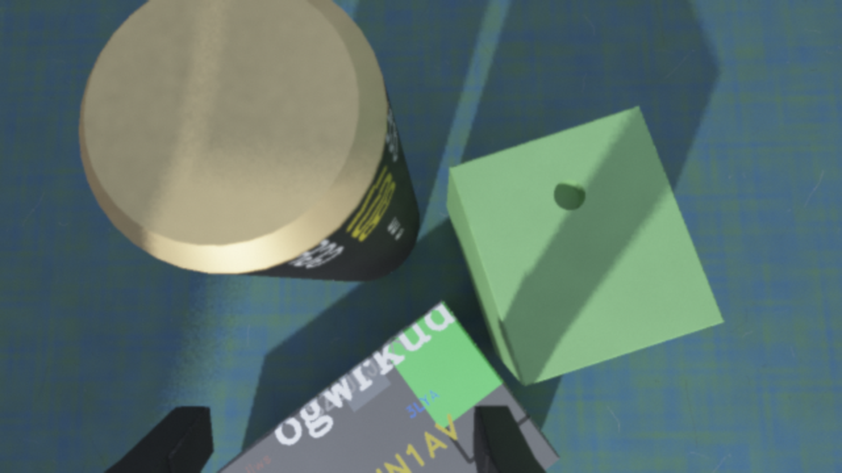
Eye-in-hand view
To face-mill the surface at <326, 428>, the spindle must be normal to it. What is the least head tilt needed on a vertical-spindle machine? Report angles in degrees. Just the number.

0

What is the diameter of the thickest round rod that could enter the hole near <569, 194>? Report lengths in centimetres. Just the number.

0.9

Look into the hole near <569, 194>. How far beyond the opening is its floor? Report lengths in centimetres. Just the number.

0.6

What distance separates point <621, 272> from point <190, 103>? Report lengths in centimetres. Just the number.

11.6

